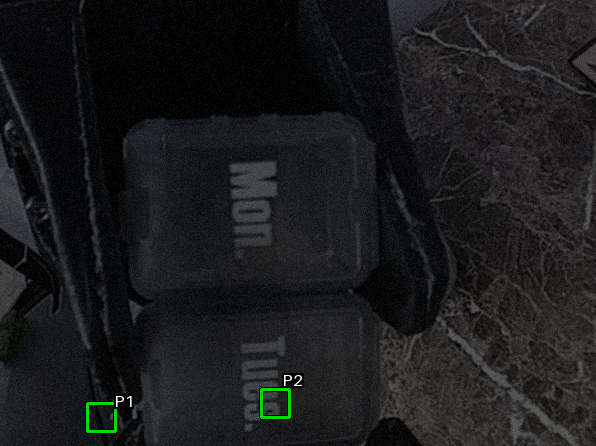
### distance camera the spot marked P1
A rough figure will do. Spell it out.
five hundred thirty-two millimetres

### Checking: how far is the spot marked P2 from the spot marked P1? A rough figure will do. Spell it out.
five hundred thirty-three millimetres

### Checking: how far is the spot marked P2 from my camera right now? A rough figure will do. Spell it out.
eighty-two millimetres

